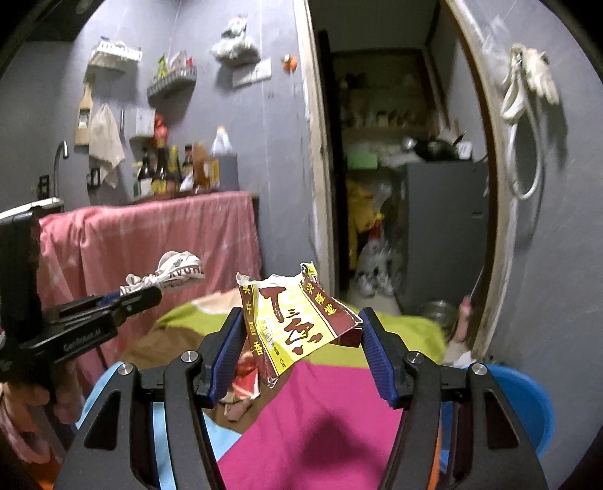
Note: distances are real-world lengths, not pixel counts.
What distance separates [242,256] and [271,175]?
30.9cm

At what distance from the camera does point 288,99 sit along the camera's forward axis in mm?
703

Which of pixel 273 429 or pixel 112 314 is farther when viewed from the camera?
pixel 273 429

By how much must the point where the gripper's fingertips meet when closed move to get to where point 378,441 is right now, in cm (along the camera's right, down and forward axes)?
(7.7, 14.9, 3.0)

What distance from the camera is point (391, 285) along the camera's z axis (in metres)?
1.484

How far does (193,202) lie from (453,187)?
3.615 feet

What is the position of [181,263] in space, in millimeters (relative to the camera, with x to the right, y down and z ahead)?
(-112, 11, 201)

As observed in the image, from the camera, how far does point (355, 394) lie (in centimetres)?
22.7

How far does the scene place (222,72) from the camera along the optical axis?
728 millimetres

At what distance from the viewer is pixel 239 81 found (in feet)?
2.354

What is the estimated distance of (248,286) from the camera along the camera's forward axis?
0.396ft

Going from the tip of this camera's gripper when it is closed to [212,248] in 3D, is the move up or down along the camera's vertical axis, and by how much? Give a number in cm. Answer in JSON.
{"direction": "up", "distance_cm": 4.4}

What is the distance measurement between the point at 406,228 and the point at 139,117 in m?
1.370

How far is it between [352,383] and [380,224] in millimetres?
1541

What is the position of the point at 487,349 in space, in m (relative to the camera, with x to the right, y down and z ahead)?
(0.821, 0.426, 0.689)

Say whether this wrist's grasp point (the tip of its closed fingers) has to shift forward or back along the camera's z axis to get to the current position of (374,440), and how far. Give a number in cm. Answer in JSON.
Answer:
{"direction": "forward", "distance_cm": 3.2}

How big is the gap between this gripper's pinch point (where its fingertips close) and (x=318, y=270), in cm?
72.5

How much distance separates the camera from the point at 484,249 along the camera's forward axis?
92.5 centimetres

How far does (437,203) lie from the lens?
37.67 inches

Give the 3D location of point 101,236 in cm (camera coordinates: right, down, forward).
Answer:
(-33.2, -2.5, 28.4)

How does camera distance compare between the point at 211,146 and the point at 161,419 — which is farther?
the point at 211,146

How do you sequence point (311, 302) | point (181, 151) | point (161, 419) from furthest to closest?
point (181, 151) → point (161, 419) → point (311, 302)

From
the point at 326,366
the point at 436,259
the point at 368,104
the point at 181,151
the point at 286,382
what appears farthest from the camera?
the point at 368,104

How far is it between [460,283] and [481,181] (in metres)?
0.543

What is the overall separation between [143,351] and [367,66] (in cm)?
241.9

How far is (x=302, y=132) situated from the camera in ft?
2.389
